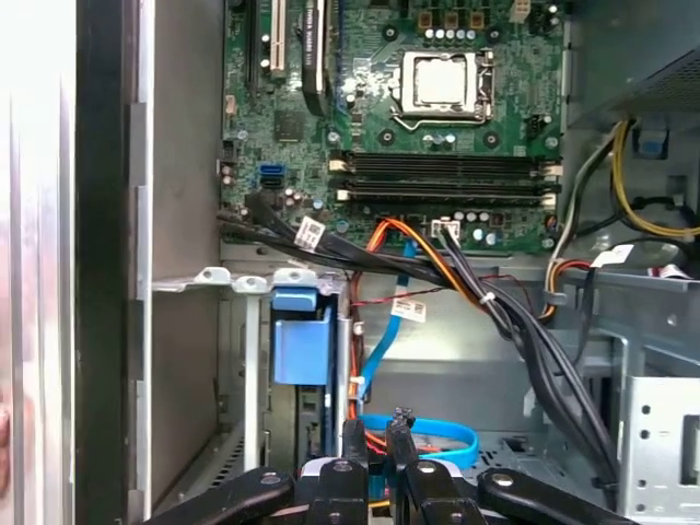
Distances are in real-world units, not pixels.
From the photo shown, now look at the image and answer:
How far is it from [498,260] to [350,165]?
130 mm

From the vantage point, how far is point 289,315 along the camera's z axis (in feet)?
0.595

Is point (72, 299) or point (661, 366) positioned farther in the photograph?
point (661, 366)

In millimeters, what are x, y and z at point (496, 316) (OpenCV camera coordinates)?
(87, 28, 256)

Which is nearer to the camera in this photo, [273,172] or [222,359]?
[273,172]

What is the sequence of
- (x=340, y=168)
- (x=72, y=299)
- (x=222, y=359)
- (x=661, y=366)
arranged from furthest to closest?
(x=222, y=359)
(x=340, y=168)
(x=661, y=366)
(x=72, y=299)

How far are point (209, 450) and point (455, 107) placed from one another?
0.963 feet

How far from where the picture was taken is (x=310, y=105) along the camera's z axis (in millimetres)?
269

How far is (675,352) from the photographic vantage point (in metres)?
0.193

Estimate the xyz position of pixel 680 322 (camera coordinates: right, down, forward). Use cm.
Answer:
(14.8, 2.4, 19.1)

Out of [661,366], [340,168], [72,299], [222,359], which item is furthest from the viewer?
[222,359]

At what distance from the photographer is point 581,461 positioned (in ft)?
0.915

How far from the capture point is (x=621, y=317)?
0.233 meters

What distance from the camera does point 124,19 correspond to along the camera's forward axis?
0.159 m

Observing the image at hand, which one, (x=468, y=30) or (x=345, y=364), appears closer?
(x=345, y=364)

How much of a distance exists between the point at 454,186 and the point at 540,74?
0.339 ft

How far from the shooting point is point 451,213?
307 millimetres

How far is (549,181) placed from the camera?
0.305 meters

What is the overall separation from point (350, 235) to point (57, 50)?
0.272 metres

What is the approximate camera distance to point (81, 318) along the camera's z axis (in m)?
0.162

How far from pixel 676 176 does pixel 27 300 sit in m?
0.509

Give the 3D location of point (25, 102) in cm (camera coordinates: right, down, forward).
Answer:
(-25.3, -13.0, 33.6)

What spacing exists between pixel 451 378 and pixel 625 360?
0.436 feet
